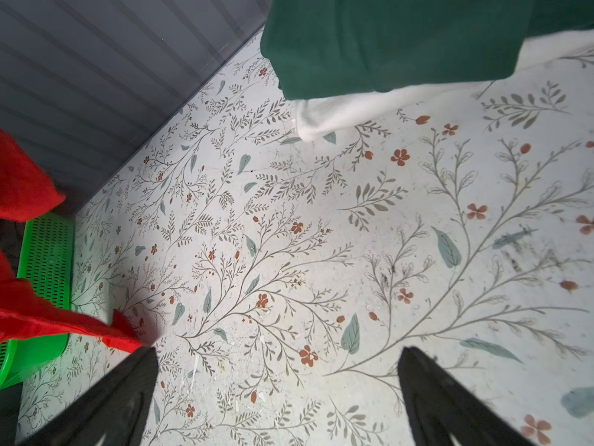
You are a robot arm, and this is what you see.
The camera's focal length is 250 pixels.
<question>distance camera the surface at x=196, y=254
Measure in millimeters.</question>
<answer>363</answer>
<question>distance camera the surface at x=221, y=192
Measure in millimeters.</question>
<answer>367</answer>
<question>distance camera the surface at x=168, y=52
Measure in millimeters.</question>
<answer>422</answer>
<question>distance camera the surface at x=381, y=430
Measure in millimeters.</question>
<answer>214</answer>
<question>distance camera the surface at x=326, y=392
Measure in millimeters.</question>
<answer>240</answer>
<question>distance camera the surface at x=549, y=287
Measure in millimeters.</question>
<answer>189</answer>
